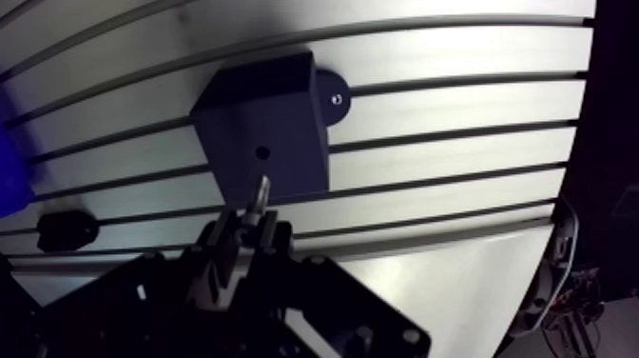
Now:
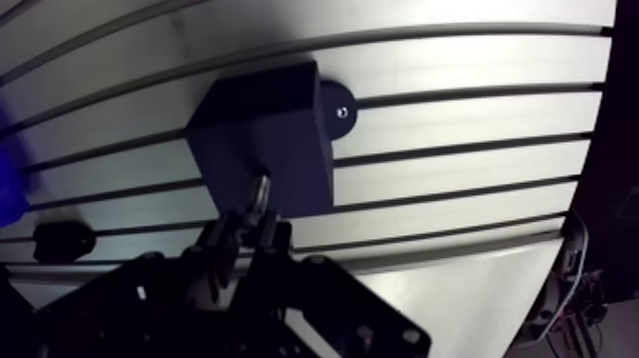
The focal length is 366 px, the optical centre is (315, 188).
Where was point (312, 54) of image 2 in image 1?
[308, 45]
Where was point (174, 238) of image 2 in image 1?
[179, 225]
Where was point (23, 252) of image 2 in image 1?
[26, 244]
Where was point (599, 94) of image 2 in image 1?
[583, 83]
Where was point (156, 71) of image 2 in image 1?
[161, 62]
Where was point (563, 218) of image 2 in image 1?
[553, 205]
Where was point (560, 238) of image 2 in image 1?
[550, 224]
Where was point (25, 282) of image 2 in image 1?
[27, 274]
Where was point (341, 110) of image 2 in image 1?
[336, 97]
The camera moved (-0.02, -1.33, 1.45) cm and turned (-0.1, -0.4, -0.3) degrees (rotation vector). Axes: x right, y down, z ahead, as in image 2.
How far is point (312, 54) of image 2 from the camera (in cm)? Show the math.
Match in image 1: (308, 45)
Lens distortion: too large to triangulate
Depth ≈ 23.4 cm
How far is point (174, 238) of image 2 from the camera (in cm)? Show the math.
Match in image 1: (179, 225)
Lens distortion: too large to triangulate
Depth ≈ 35.4 cm
